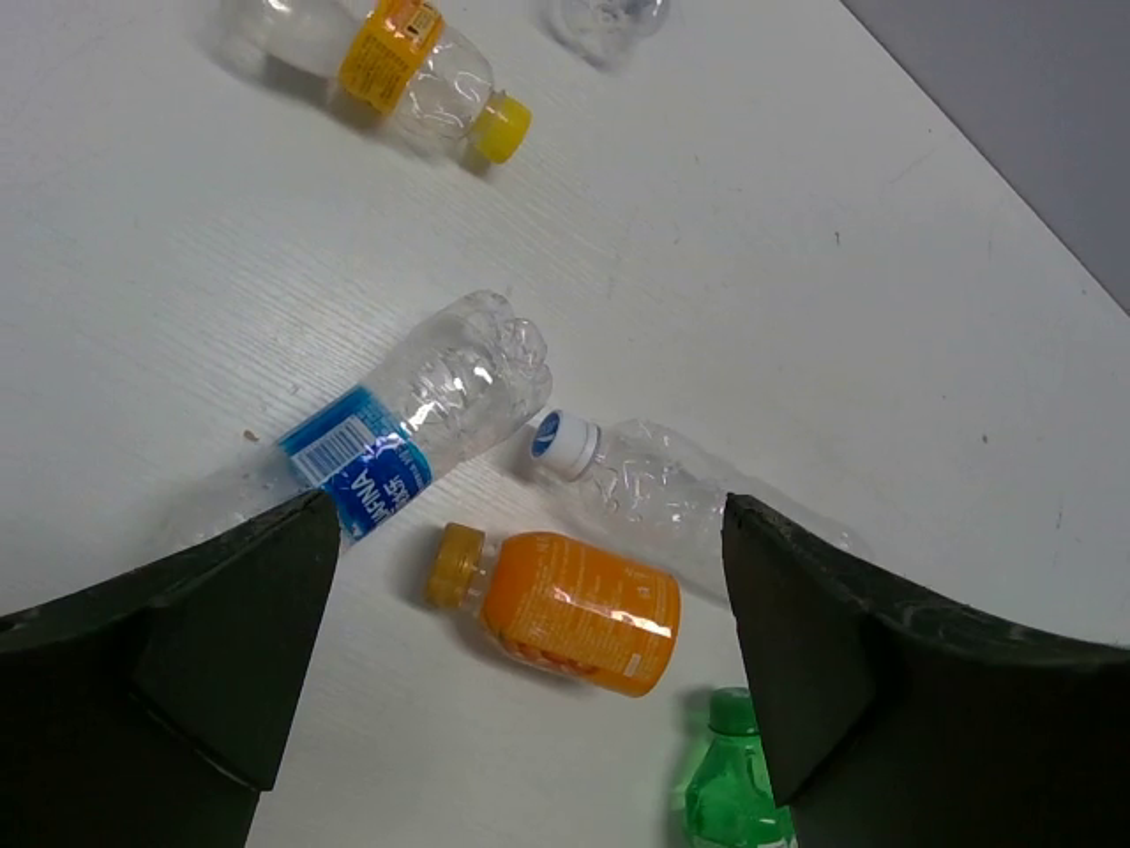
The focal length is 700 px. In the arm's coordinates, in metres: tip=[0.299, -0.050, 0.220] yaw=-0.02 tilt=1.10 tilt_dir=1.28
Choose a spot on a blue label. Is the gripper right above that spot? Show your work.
Blue label: at (350, 451)
Going straight down, the gripper lands at: (369, 518)
Offset right in the picture: about -0.011 m
Offset up in the picture: about 0.027 m
Picture right, in the arm's axes = (cos(yaw), sin(yaw)) = (cos(-0.02), sin(-0.02)) = (1.000, -0.020)
Picture up, in the arm's axes = (-sin(yaw), cos(yaw)) = (0.020, 1.000)
Move = offset right * picture right + offset up * picture up = -0.011 * (1.000, -0.020) + 0.027 * (0.020, 1.000) = (-0.010, 0.027) m
New position = tip + move = (0.299, -0.050) + (-0.010, 0.027) = (0.289, -0.023) m
Distance to move = sqrt((-0.010)^2 + 0.027^2) = 0.029 m
Lined up (within 0.02 m)? 0.029 >= 0.02, so no
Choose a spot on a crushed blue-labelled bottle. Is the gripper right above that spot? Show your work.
Crushed blue-labelled bottle: at (465, 380)
Going straight down, the gripper lands at: (369, 518)
Offset right in the picture: about 0.036 m
Offset up in the picture: about 0.060 m
Picture right, in the arm's axes = (cos(yaw), sin(yaw)) = (cos(-0.02), sin(-0.02)) = (1.000, -0.020)
Picture up, in the arm's axes = (-sin(yaw), cos(yaw)) = (0.020, 1.000)
Move = offset right * picture right + offset up * picture up = 0.036 * (1.000, -0.020) + 0.060 * (0.020, 1.000) = (0.037, 0.059) m
New position = tip + move = (0.299, -0.050) + (0.037, 0.059) = (0.336, 0.009) m
Distance to move = sqrt(0.037^2 + 0.059^2) = 0.070 m
Lined up (within 0.02 m)? 0.070 >= 0.02, so no
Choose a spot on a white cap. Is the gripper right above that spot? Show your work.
White cap: at (562, 446)
Going straight down, the gripper lands at: (369, 518)
Offset right in the picture: about 0.092 m
Offset up in the picture: about 0.036 m
Picture right, in the arm's axes = (cos(yaw), sin(yaw)) = (cos(-0.02), sin(-0.02)) = (1.000, -0.020)
Picture up, in the arm's axes = (-sin(yaw), cos(yaw)) = (0.020, 1.000)
Move = offset right * picture right + offset up * picture up = 0.092 * (1.000, -0.020) + 0.036 * (0.020, 1.000) = (0.093, 0.034) m
New position = tip + move = (0.299, -0.050) + (0.093, 0.034) = (0.392, -0.016) m
Distance to move = sqrt(0.093^2 + 0.034^2) = 0.099 m
Lined up (within 0.02 m)? 0.099 >= 0.02, so no
